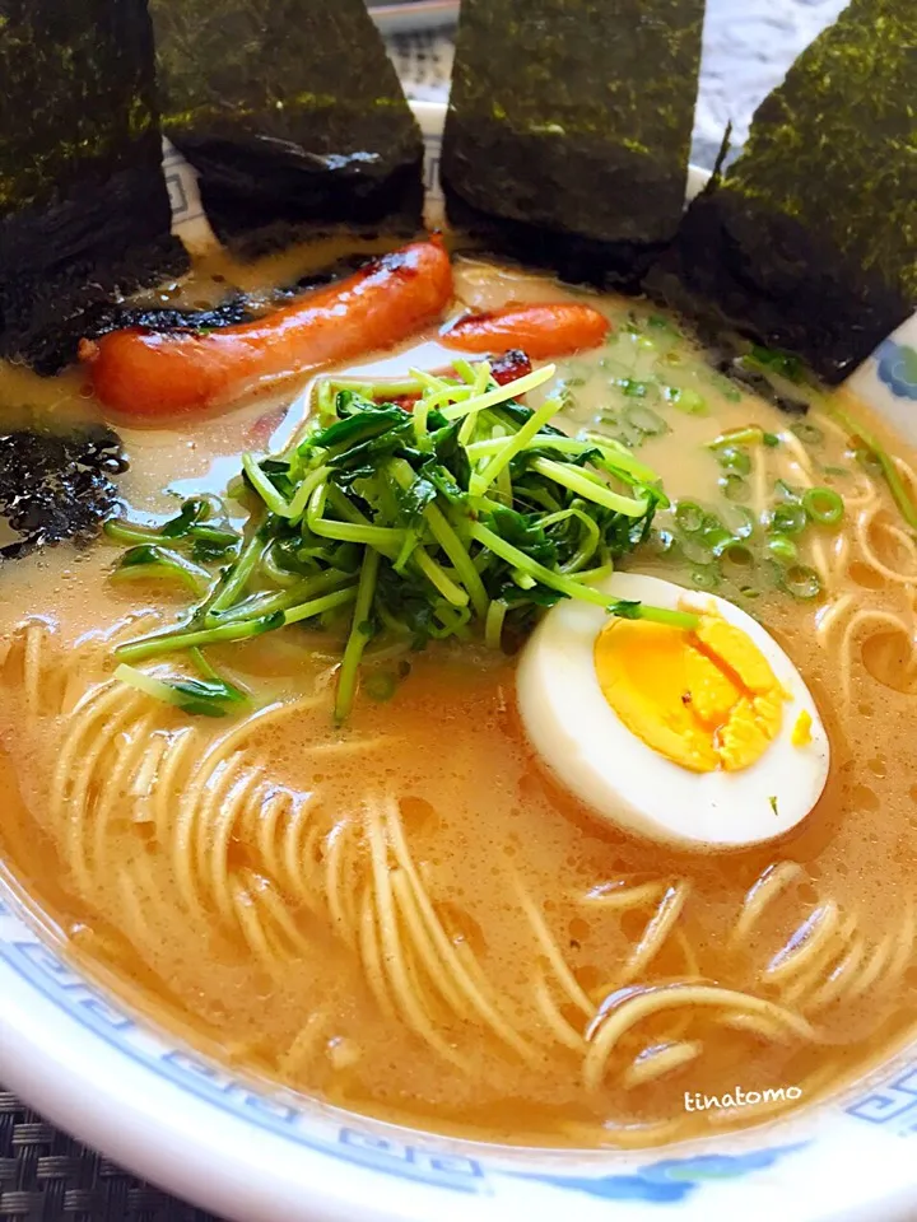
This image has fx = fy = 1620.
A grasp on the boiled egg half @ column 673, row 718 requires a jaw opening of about 38 mm.
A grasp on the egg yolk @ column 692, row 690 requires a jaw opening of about 31 mm.
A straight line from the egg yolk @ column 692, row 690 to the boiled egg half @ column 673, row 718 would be 7 mm long.
